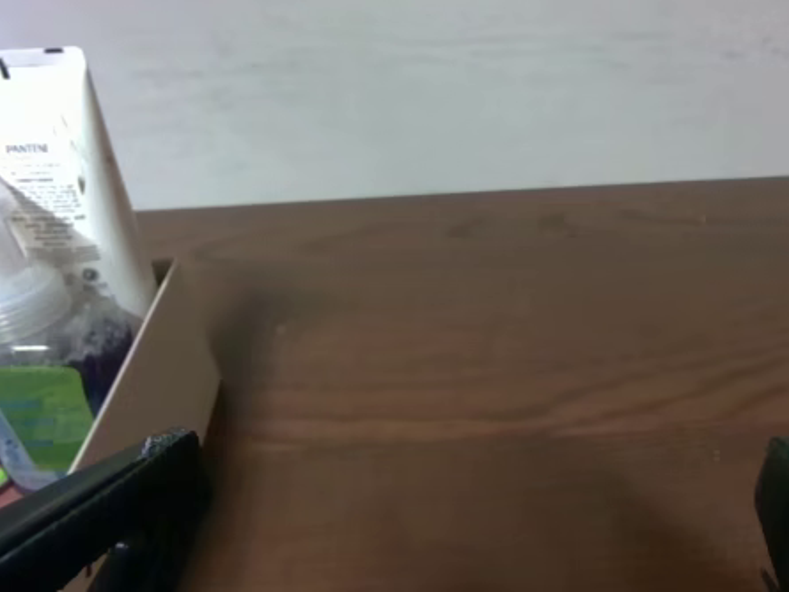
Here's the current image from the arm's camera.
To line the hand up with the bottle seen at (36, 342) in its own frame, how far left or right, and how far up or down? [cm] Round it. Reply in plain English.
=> The in-plane displacement from the gripper axis to the bottle seen at (36, 342) amounts to 19 cm to the left and 6 cm down.
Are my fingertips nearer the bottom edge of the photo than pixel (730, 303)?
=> Yes.
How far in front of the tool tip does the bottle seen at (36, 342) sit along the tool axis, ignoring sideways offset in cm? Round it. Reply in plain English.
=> For the fingertips to be even with the bottle seen at (36, 342), the arm must advance 13 cm.
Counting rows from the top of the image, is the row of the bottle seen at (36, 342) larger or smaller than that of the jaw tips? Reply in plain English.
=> The row number is smaller for the bottle seen at (36, 342).
